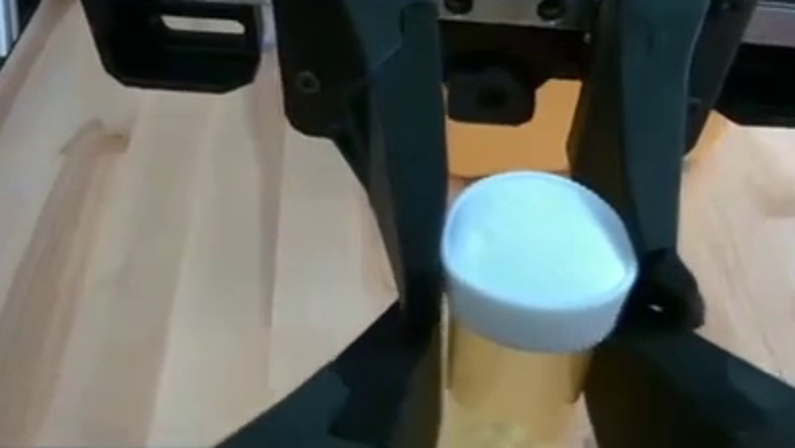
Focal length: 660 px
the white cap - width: 0.024 m.
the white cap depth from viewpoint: 0.079 m.
